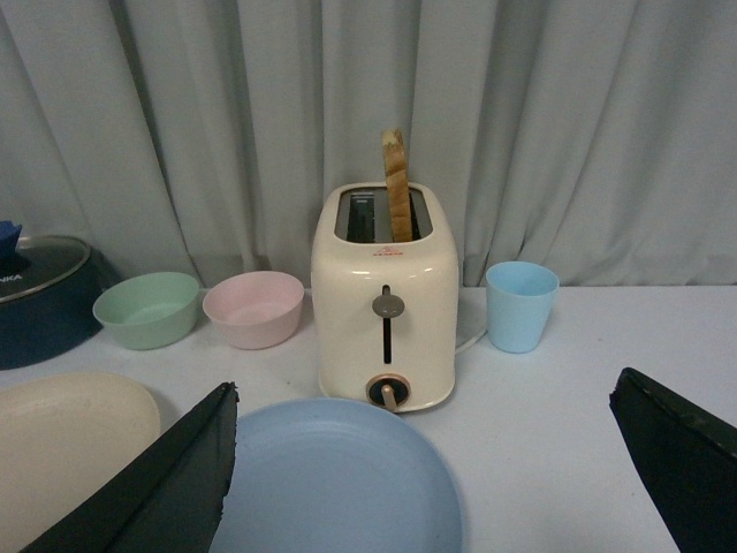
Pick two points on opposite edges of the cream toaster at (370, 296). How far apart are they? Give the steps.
Physical span ≈ 12.1 cm
Opposite edges: (312, 296), (457, 296)
Span in the image = 457 − 312 = 145 px
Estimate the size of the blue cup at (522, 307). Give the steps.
Physical span ≈ 10.1 cm
Opposite edges: (522, 262), (522, 351)
Span in the image = 351 − 262 = 89 px
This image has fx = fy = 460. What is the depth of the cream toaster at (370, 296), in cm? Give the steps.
Distance from the camera = focal length × physical span / span in the image = 460 × 12.1 / 145 = 38.4 cm
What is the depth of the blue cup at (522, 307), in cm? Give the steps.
Distance from the camera = focal length × physical span / span in the image = 460 × 10.1 / 89 = 52.2 cm
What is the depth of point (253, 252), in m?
0.591
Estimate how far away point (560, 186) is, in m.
0.521
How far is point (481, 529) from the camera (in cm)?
34.0
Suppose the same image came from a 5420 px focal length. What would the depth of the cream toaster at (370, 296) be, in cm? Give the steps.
Distance from the camera = focal length × physical span / span in the image = 5420 × 12.1 / 145 = 452.3 cm
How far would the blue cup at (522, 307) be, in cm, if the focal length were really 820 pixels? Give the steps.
Distance from the camera = focal length × physical span / span in the image = 820 × 10.1 / 89 = 93.1 cm
